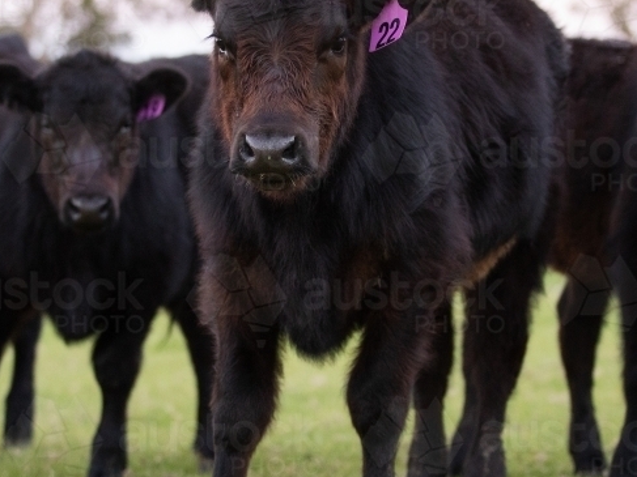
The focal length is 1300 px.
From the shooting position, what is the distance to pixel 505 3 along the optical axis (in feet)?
24.2

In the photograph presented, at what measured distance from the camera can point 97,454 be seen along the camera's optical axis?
7.84 m

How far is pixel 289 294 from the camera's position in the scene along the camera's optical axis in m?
5.23

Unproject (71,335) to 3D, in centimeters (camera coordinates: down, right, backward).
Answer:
(58, -148, -782)

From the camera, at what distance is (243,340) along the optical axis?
17.6 ft

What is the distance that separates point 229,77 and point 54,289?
275cm

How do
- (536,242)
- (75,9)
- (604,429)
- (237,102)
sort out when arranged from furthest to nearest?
(75,9), (604,429), (536,242), (237,102)

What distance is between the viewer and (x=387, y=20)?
5496 millimetres

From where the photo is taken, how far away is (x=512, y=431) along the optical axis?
10185mm

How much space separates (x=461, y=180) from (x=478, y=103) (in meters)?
0.60

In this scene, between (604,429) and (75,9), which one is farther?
(75,9)

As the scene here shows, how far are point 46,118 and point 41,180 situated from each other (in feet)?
1.31

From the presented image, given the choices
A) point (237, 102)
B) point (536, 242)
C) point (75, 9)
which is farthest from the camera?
point (75, 9)

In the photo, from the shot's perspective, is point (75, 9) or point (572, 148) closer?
point (572, 148)

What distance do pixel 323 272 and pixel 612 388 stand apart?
9.24 m

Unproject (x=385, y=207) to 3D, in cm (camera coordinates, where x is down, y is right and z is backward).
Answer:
(-13, 27, -528)

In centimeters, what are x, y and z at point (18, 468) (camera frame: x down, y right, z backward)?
(151, -196, -857)

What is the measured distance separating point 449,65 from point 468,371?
5.98ft

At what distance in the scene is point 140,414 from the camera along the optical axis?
12.0 metres

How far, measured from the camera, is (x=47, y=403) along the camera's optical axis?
509 inches

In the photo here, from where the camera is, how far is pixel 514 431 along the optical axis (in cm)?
1018

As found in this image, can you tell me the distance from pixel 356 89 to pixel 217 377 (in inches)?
52.7

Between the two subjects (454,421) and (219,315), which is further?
(454,421)
